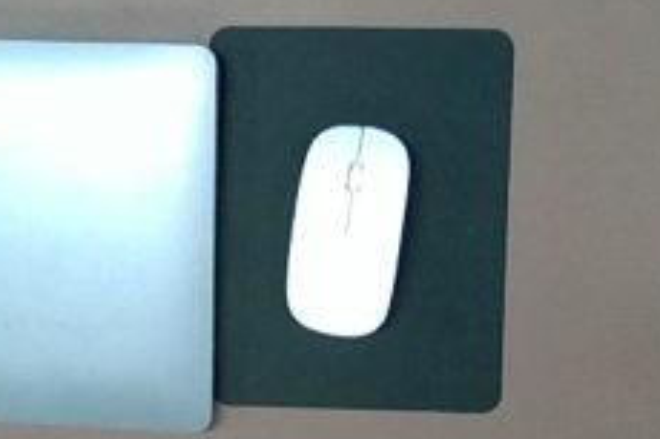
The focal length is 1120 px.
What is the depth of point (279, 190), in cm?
60.9
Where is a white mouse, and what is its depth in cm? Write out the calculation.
Location: (354, 179)
Endpoints: (333, 333), (361, 128)
Span in the image = √((361 − 333)² + (333 − 128)²) = 207 px
True span ≈ 11.1 cm
Depth = focal length × true span ÷ span in the image = 1120 × 11.1 ÷ 207 = 60.1 cm
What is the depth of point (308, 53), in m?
0.596
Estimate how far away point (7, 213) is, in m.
0.611
